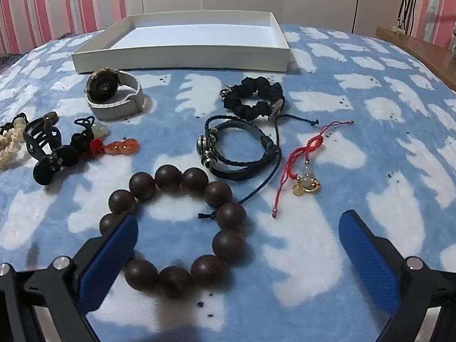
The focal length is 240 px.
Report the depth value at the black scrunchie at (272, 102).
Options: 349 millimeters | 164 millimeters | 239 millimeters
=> 239 millimeters
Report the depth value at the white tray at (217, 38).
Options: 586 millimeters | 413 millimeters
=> 413 millimeters
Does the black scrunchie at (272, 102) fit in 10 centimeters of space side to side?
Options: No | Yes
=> Yes
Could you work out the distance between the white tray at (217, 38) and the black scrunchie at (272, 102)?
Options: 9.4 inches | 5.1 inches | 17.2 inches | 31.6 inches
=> 9.4 inches
